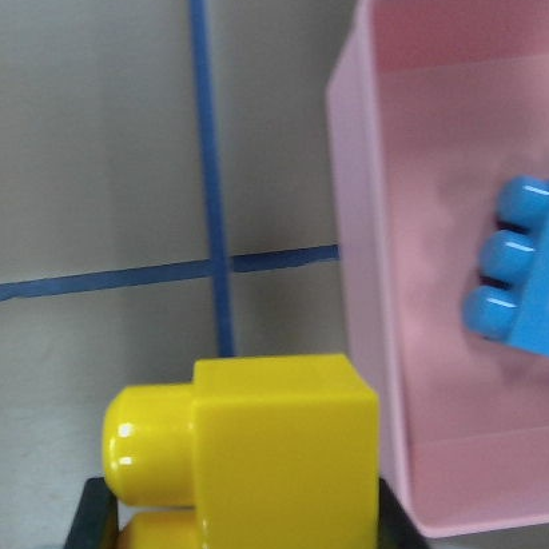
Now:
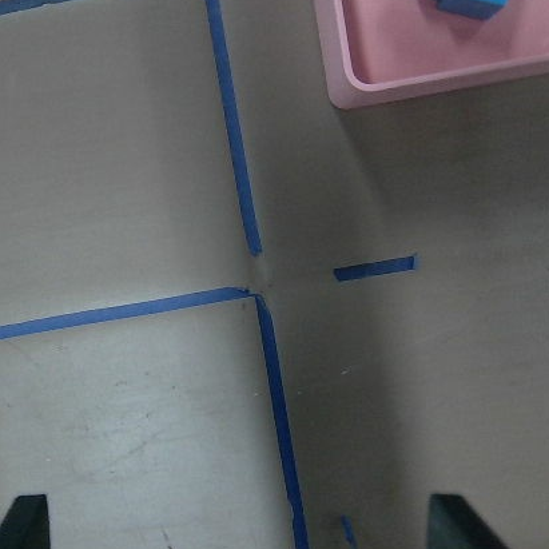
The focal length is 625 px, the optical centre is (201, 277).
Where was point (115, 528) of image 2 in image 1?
out of view
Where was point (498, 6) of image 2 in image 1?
out of view
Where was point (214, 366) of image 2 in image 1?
out of view
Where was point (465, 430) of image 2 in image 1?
out of view
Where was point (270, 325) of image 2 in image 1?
out of view
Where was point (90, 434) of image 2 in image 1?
out of view
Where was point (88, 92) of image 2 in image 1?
[61, 407]
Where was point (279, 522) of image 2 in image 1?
out of view
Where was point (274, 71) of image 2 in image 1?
hidden
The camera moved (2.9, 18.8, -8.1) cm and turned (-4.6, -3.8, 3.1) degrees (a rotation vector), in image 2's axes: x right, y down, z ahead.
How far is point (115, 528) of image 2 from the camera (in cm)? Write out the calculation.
In image 1: out of view, so can't triangulate
Depth by eye: about 50.1 cm
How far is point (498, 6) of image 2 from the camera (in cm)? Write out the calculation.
In image 1: out of view, so can't triangulate
Depth by eye: about 42.2 cm
